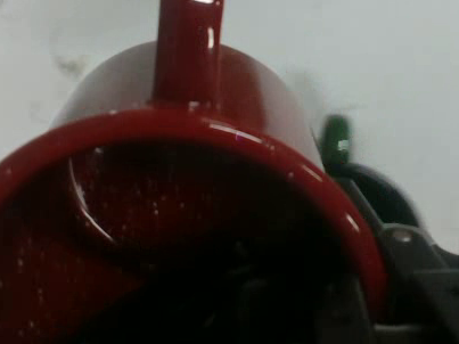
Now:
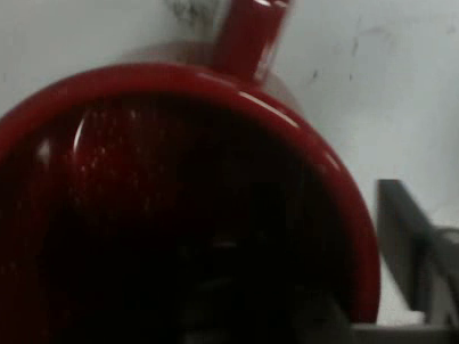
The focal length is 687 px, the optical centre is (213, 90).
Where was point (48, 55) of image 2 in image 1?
out of view
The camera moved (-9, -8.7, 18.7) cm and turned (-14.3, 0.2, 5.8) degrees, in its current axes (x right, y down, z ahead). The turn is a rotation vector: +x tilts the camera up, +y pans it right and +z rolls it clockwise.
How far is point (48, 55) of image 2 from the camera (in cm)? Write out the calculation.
Same point in image 1: out of view, so can't triangulate
Estimated depth ≈ 23.3 cm
